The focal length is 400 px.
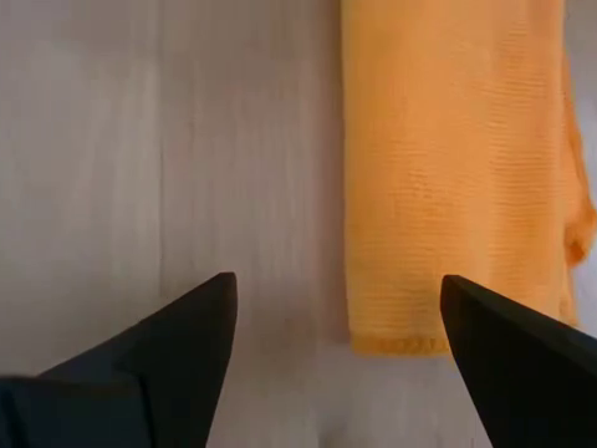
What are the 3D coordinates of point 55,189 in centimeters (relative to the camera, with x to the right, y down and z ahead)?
(-6.7, -0.9, 11.3)

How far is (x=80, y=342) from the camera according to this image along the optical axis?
0.109m

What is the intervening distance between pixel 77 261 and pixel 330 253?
7.6 centimetres

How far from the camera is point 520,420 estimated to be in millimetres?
76

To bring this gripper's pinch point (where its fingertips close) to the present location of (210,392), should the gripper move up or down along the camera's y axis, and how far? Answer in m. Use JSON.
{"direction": "down", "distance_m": 0.019}

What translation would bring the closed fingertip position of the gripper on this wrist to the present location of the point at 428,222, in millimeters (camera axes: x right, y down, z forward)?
(28, -19, 19)

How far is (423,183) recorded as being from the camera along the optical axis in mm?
129

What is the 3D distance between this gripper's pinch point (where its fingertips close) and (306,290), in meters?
0.028

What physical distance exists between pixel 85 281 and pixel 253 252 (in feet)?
0.157

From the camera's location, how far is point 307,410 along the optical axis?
0.127m

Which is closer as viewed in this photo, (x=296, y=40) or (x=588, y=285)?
(x=296, y=40)

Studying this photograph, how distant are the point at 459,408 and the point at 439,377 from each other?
0.047ft

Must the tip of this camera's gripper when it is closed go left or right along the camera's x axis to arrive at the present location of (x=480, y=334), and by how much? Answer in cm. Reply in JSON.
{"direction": "right", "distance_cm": 2.7}

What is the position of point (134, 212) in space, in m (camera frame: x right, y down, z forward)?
(-0.048, -0.003, 0.119)

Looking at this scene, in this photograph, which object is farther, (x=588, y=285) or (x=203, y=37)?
(x=588, y=285)

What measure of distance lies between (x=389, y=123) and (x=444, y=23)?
0.046 metres

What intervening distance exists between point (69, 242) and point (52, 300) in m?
0.016

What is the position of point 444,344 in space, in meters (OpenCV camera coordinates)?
(0.045, 0.037, 0.123)

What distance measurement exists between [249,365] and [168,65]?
0.097 metres

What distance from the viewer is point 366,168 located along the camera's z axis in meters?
0.130

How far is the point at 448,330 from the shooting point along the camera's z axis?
10.8cm

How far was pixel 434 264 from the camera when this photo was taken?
126 millimetres

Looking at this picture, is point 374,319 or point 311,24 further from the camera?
point 311,24

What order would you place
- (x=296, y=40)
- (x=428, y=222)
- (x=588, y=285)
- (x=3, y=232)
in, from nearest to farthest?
(x=3, y=232), (x=428, y=222), (x=296, y=40), (x=588, y=285)

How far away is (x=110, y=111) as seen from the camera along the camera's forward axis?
121mm

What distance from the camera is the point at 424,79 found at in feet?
0.446

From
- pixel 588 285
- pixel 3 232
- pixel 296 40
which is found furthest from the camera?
pixel 588 285
